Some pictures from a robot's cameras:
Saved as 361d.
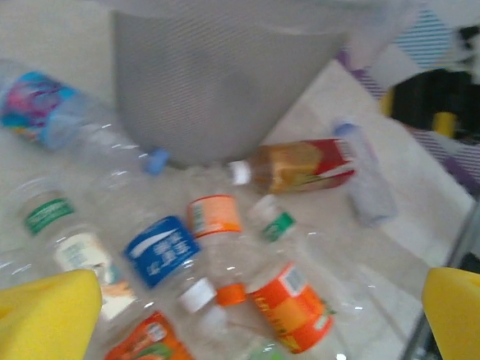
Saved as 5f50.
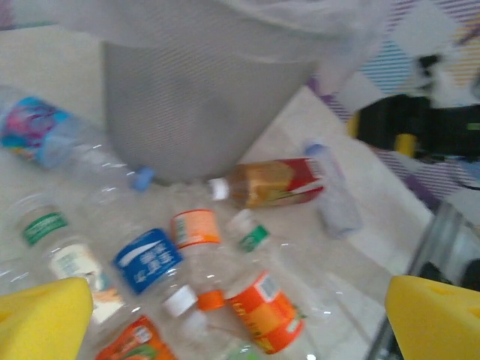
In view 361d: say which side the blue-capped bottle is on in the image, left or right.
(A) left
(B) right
A
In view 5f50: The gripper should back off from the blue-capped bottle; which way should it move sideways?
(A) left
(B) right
B
